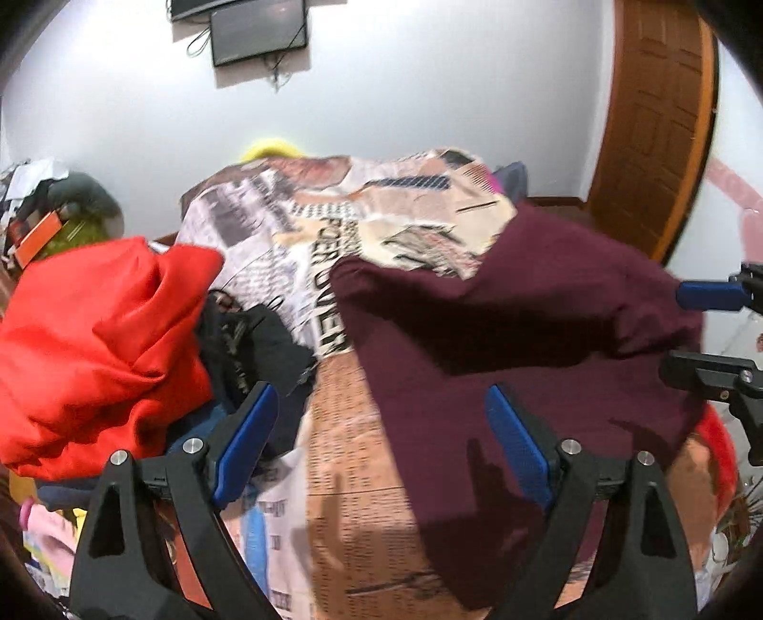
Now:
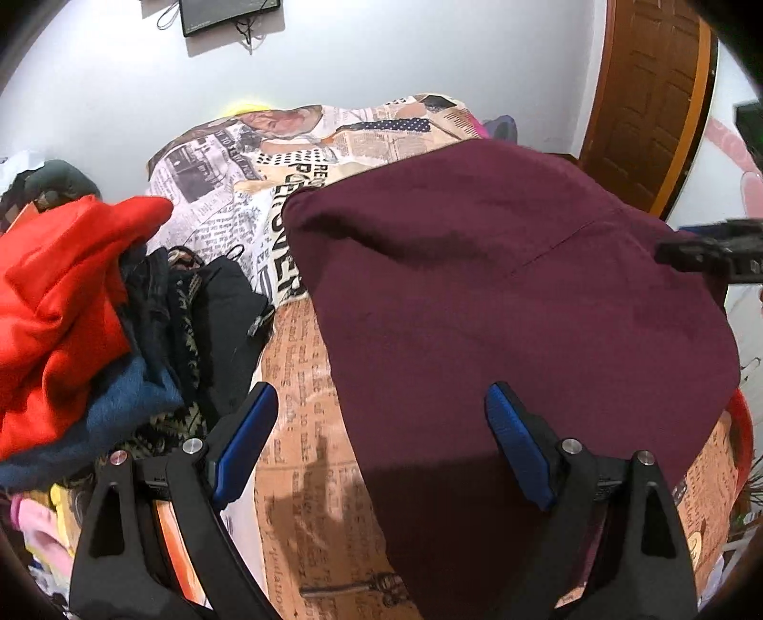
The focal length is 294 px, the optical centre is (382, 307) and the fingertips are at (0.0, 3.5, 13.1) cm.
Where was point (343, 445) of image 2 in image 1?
[385, 475]
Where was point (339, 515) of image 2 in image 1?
[382, 529]
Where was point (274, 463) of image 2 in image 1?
[325, 490]
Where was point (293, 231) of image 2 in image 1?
[344, 302]
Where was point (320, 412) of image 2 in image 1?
[365, 449]
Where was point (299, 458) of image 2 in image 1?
[347, 486]
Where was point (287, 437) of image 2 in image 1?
[336, 469]
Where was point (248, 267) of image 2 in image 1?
[289, 317]
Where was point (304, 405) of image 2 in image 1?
[350, 444]
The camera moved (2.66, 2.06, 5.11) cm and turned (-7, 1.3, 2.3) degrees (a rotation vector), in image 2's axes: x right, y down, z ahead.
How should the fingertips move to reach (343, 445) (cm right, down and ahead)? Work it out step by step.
Match in image 1: (385, 475)
Lens distortion: too large to triangulate
Estimated depth ≈ 17.0 cm
Right of the camera ≈ -2.5 cm
Down from the camera ≈ 8.7 cm
Offset = (right, down, depth) − fingertips = (-2.5, 8.7, 17.0) − (0.0, 3.5, 13.1) = (-2.5, 5.2, 3.9) cm
Between the fingers? no
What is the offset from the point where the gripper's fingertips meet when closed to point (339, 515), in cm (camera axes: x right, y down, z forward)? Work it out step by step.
Match in image 1: (382, 529)
Lens distortion: too large to triangulate
Estimated depth ≈ 13.6 cm
Right of the camera ≈ -2.5 cm
Down from the camera ≈ 11.9 cm
Offset = (right, down, depth) − fingertips = (-2.5, 11.9, 13.6) − (0.0, 3.5, 13.1) = (-2.5, 8.4, 0.5) cm
Between the fingers? no
